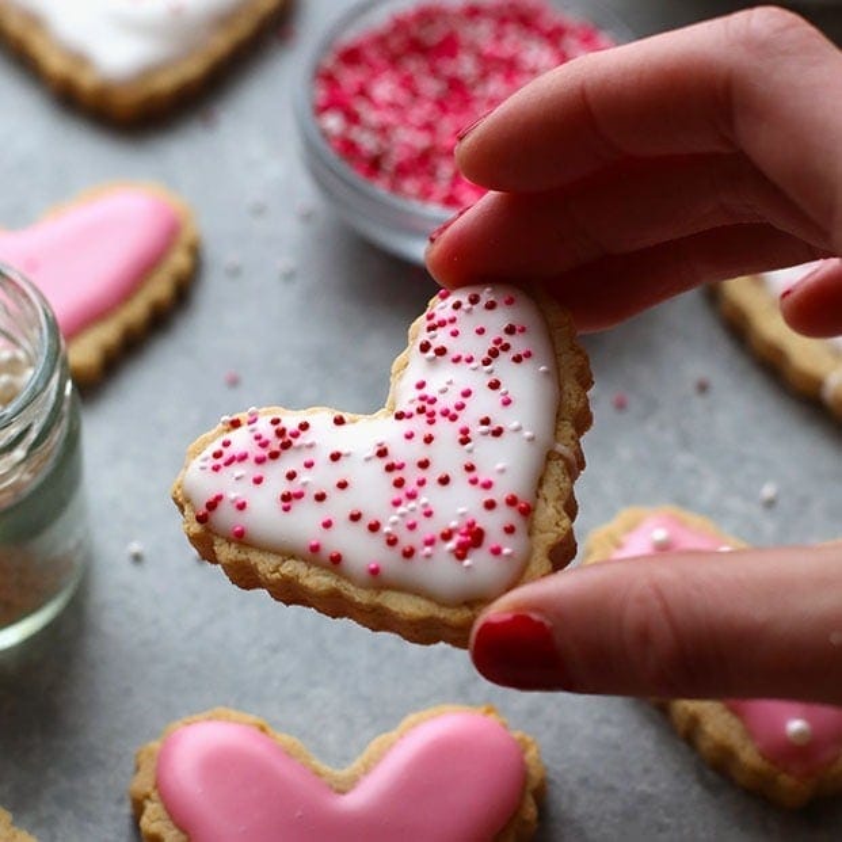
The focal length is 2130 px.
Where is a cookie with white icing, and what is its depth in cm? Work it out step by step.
Location: (410, 477)
Edges: (223, 567), (589, 384)
Size in pixels = √((589 − 223)² + (567 − 384)²) = 409 px
Real size ≈ 5.9 cm
Distance from the camera = focal length × real size / size in pixels = 2130 × 5.9 / 409 = 30.7 cm
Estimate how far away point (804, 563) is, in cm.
27.8
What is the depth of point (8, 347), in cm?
36.3
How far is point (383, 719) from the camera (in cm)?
36.9
